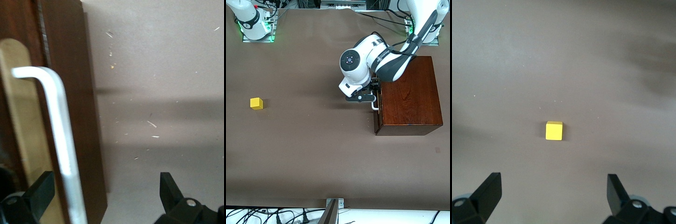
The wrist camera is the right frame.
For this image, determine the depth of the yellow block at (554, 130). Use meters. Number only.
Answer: 0.557
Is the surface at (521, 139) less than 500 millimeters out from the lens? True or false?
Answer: False
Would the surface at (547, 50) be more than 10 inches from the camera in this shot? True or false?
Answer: True
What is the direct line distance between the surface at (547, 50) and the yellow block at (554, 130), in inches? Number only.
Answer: 9.8
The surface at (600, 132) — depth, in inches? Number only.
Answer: 23.6
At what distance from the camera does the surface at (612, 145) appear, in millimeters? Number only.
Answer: 603
